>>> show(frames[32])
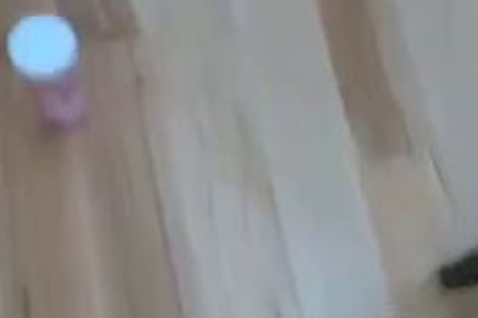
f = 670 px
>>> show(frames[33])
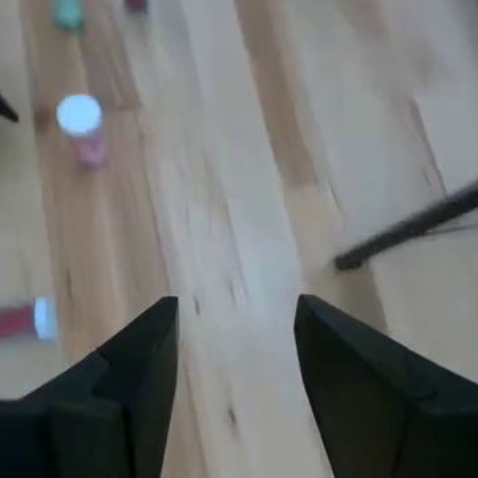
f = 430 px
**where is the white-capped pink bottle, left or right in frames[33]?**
left

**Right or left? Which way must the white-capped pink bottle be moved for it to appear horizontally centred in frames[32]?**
right

